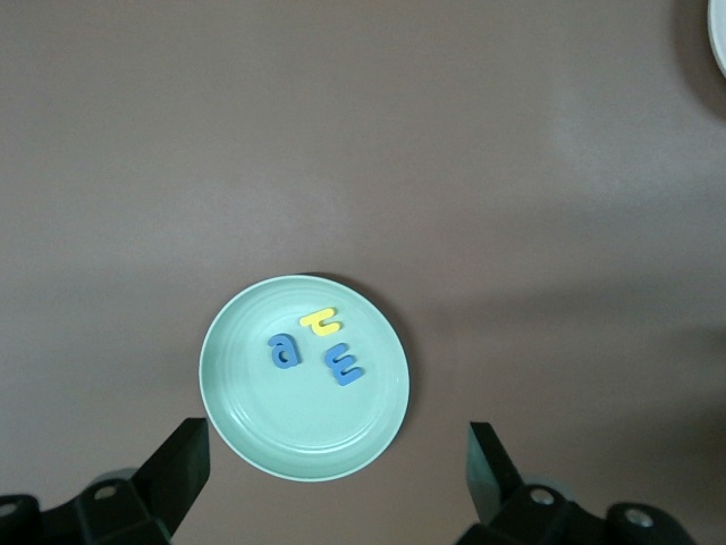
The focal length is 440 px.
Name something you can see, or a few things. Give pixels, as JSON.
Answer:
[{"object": "cream plate", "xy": [719, 34]}]

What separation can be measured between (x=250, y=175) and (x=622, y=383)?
39.7 cm

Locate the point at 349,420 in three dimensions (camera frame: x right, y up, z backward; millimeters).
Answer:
(-16, -139, -426)

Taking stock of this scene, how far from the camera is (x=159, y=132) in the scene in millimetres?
418

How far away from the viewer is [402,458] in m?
0.434

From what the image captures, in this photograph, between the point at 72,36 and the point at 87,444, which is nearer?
the point at 72,36

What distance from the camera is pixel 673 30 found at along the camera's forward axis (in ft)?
1.196

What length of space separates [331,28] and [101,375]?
41.2 centimetres

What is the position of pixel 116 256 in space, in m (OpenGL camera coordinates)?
(-0.251, 0.021, -0.438)

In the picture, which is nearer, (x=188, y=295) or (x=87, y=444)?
(x=188, y=295)

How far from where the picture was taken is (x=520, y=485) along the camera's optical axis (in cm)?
11.3

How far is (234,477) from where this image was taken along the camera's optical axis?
45.5cm

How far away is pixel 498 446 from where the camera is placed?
0.426 ft

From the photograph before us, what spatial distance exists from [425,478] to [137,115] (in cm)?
45.1

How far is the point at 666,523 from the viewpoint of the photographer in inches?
3.70

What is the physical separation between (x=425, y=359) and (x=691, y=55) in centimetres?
34.5

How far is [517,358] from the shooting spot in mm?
410

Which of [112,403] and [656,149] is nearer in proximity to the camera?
[656,149]
